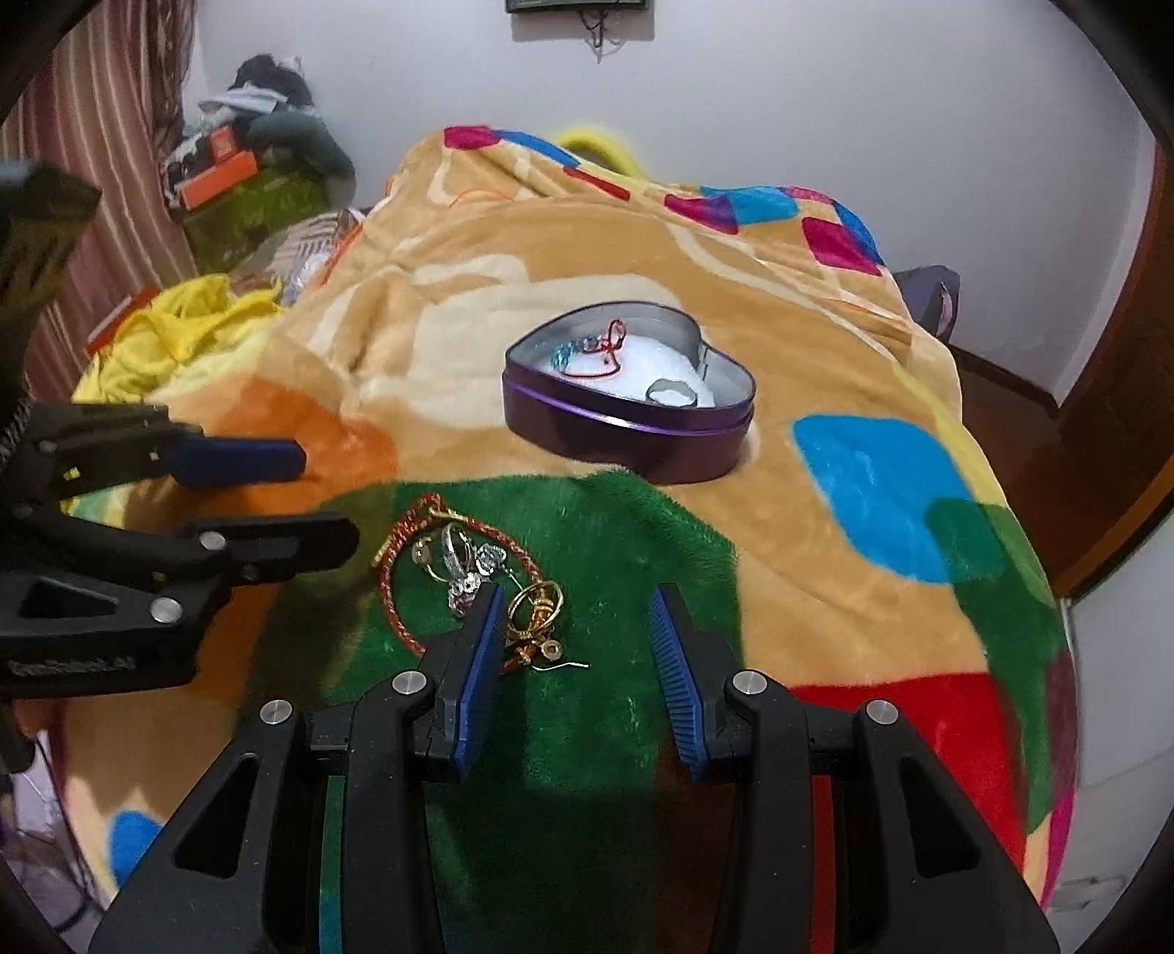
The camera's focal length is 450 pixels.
The purple heart-shaped box at pixel (670, 445) measures 101 mm across.
